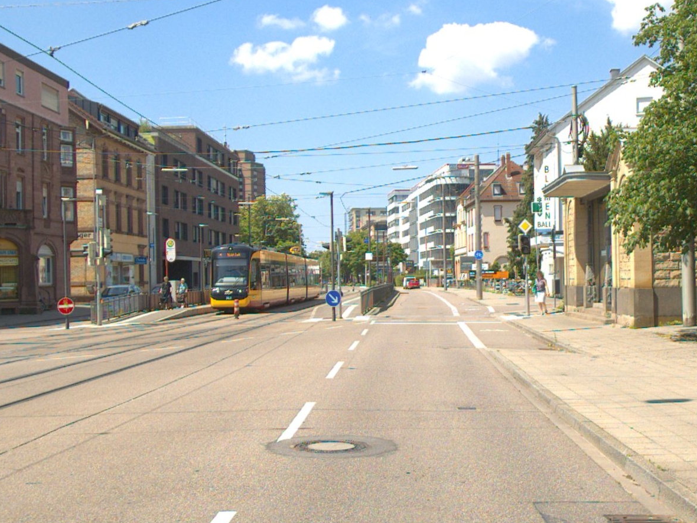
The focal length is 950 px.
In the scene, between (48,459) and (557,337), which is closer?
(48,459)

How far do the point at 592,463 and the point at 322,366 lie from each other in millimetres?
9867

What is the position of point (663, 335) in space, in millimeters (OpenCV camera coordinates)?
(7458, 1662, 22124)

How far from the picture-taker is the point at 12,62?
5690 cm

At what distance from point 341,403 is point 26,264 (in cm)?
4590

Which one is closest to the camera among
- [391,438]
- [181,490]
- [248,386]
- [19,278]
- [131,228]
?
[181,490]

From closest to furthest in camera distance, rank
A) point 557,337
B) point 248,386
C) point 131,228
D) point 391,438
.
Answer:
point 391,438, point 248,386, point 557,337, point 131,228

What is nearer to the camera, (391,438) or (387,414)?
(391,438)

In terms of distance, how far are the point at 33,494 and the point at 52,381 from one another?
32.1 feet

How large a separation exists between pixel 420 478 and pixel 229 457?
188 centimetres

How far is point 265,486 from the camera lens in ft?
23.9

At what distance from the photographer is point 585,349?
2000 cm

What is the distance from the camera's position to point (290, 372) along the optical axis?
54.5ft

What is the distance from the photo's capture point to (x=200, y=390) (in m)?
14.2

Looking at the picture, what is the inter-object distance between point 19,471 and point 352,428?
3.41m

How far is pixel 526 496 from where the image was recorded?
6867mm

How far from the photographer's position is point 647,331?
23619mm

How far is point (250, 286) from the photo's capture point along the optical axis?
162 feet

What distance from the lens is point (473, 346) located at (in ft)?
73.5

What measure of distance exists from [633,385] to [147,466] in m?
7.22

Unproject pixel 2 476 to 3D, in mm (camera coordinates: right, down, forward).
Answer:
(-2854, 1695, 8088)

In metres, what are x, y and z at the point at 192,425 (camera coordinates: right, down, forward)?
(-1.71, 1.73, 10.64)

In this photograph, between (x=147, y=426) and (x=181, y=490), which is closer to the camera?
(x=181, y=490)
